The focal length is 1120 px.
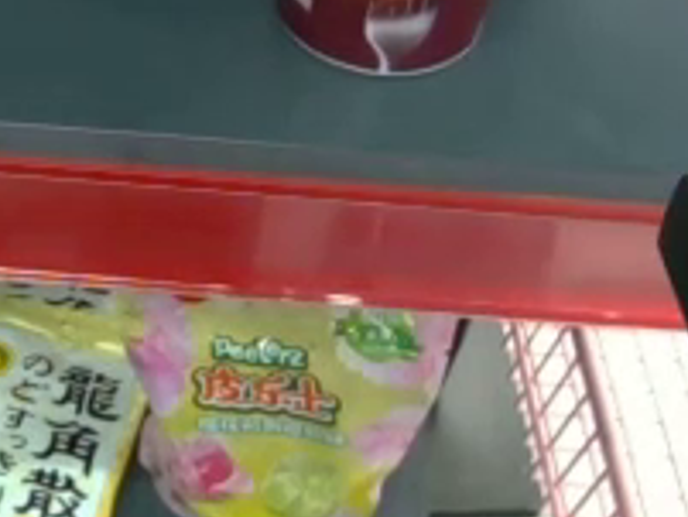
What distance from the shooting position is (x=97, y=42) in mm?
343

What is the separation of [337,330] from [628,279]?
25.1cm

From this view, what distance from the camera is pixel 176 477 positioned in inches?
26.08

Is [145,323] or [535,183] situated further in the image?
[145,323]

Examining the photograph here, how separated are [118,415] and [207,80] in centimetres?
41.1

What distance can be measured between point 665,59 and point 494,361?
100.5cm

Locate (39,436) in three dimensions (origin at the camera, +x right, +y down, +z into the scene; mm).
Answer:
(-192, 113, 683)

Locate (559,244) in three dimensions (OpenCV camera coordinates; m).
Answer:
(0.060, -0.003, 0.344)

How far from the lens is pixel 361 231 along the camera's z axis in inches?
13.18

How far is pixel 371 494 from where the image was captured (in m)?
0.670

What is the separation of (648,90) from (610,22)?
3.1 centimetres

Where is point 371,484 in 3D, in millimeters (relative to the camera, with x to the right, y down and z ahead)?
(12, 131, 659)

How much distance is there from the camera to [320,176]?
33.0 cm

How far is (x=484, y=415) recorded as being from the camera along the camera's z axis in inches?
52.64

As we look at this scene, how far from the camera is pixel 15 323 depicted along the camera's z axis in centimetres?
72.5

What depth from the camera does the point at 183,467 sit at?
0.652 meters

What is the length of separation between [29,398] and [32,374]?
0.058 feet

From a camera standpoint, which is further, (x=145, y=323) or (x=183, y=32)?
(x=145, y=323)

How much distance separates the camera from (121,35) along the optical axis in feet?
1.135

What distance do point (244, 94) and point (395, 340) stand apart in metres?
0.269
